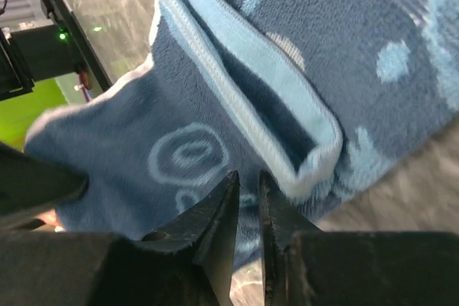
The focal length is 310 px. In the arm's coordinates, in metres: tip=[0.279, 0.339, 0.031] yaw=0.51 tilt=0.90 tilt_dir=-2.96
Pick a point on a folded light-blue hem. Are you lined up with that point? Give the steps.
Folded light-blue hem: pixel (294, 85)
Where the gripper would land if lowered vertically: (247, 179)
Error right in the image ≈ 0.020 m
Error up in the image ≈ 0.055 m
Image right, in the arm's axes = (cos(yaw), sin(yaw)) = (cos(0.51), sin(0.51)) = (0.873, 0.488)
Image up, in the arm's axes = (-sin(yaw), cos(yaw)) = (-0.488, 0.873)
Move = error right × image right + error up × image up = 0.020 × (0.873, 0.488) + 0.055 × (-0.488, 0.873) = (-0.009, 0.058) m
Goal = tip + move = (0.279, 0.339) + (-0.009, 0.058) = (0.270, 0.397) m
Distance to move = √((-0.009)² + 0.058²) = 0.059 m
Lined up (within 0.02 m)? 0.059 ≥ 0.02, so no
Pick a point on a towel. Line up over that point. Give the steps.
Towel: pixel (395, 16)
Where the gripper would land if lowered vertically: (247, 179)
Error right in the image ≈ 0.048 m
Error up in the image ≈ 0.082 m
Image right, in the arm's axes = (cos(yaw), sin(yaw)) = (cos(0.51), sin(0.51)) = (0.873, 0.488)
Image up, in the arm's axes = (-sin(yaw), cos(yaw)) = (-0.488, 0.873)
Move = error right × image right + error up × image up = 0.048 × (0.873, 0.488) + 0.082 × (-0.488, 0.873) = (0.002, 0.095) m
Goal = tip + move = (0.279, 0.339) + (0.002, 0.095) = (0.281, 0.434) m
Distance to move = √(0.002² + 0.095²) = 0.095 m
Lined up already (within 0.02 m)? 0.095 ≥ 0.02, so no
